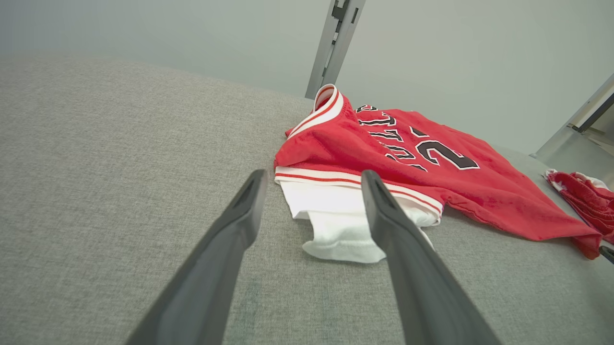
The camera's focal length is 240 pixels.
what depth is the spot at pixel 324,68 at about 25.9 inches
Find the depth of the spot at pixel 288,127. about 11.5 inches
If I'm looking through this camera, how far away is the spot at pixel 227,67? about 24.5 inches
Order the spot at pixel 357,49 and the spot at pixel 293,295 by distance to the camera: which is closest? the spot at pixel 293,295
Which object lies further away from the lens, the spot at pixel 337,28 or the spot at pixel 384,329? the spot at pixel 337,28
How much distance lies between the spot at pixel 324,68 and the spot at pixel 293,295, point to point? about 24.6 inches
